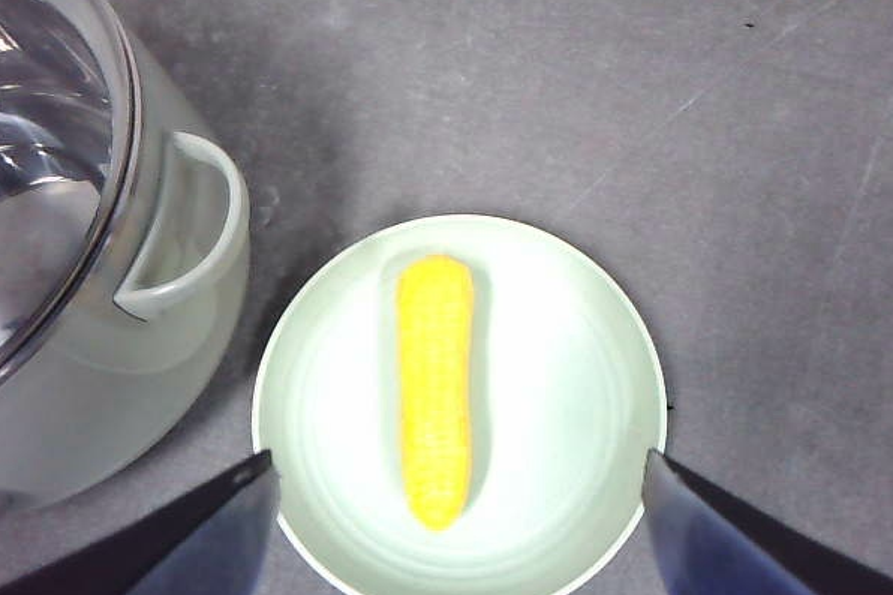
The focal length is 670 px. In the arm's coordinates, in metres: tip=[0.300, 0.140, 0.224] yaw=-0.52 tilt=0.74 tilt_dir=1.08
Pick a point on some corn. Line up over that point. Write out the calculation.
Corn: pixel (433, 393)
Spot straight below the gripper: (465, 544)
Gap right in the picture ≈ -0.015 m
Gap up in the picture ≈ 0.065 m
Picture right, in the arm's axes = (cos(yaw), sin(yaw)) = (cos(-0.52), sin(-0.52)) = (0.868, -0.497)
Picture up, in the arm's axes = (-sin(yaw), cos(yaw)) = (0.497, 0.868)
Move = gap right · picture right + gap up · picture up = -0.015 · (0.868, -0.497) + 0.065 · (0.497, 0.868) = (0.019, 0.064) m
Goal = tip + move = (0.300, 0.140) + (0.019, 0.064) = (0.319, 0.204) m
Distance to move = √(0.019² + 0.064²) = 0.067 m
Lined up already (within 0.02 m)? 0.067 ≥ 0.02, so no
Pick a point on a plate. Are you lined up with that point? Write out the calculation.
Plate: pixel (570, 355)
Spot straight below the gripper: (465, 544)
Gap right in the picture ≈ 0.053 m
Gap up in the picture ≈ 0.094 m
Picture right, in the arm's axes = (cos(yaw), sin(yaw)) = (cos(-0.52), sin(-0.52)) = (0.868, -0.497)
Picture up, in the arm's axes = (-sin(yaw), cos(yaw)) = (0.497, 0.868)
Move = gap right · picture right + gap up · picture up = 0.053 · (0.868, -0.497) + 0.094 · (0.497, 0.868) = (0.093, 0.055) m
Goal = tip + move = (0.300, 0.140) + (0.093, 0.055) = (0.393, 0.195) m
Distance to move = √(0.093² + 0.055²) = 0.108 m
Lined up (within 0.02 m)? 0.108 ≥ 0.02, so no
